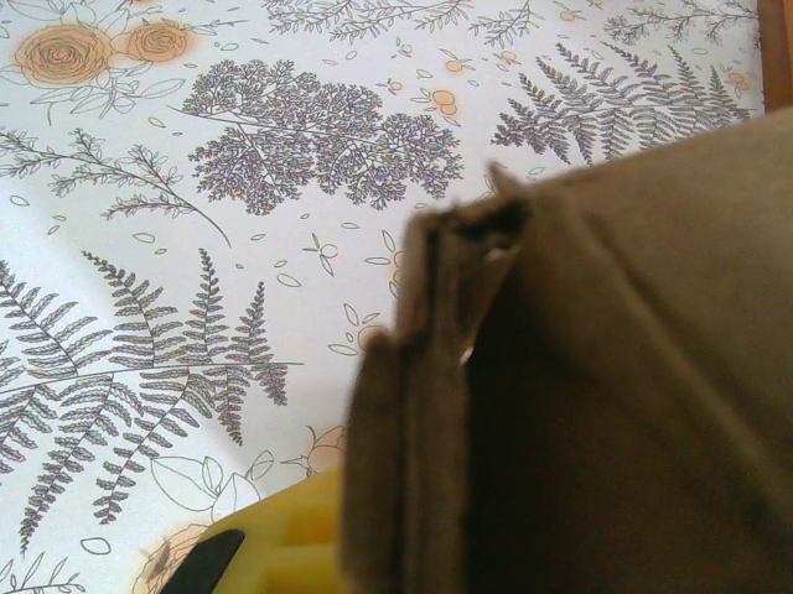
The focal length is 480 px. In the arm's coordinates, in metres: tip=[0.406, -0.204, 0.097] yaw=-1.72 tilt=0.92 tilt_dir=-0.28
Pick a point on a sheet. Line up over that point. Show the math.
Sheet: pixel (218, 163)
Where the gripper would land: (372, 500)
Gap right in the image ≈ -0.070 m
Gap up in the image ≈ 0.136 m
Image right, in the arm's axes = (cos(yaw), sin(yaw)) = (cos(-1.72), sin(-1.72)) = (-0.149, -0.989)
Image up, in the arm's axes = (-sin(yaw), cos(yaw)) = (0.989, -0.149)
Move = gap right × image right + gap up × image up = -0.070 × (-0.149, -0.989) + 0.136 × (0.989, -0.149) = (0.145, 0.049) m
Target = tip + move = (0.406, -0.204) + (0.145, 0.049) = (0.551, -0.155) m
Distance to move = √(0.145² + 0.049²) = 0.153 m
Lined up to begin with (within 0.02 m)? 0.153 ≥ 0.02, so no
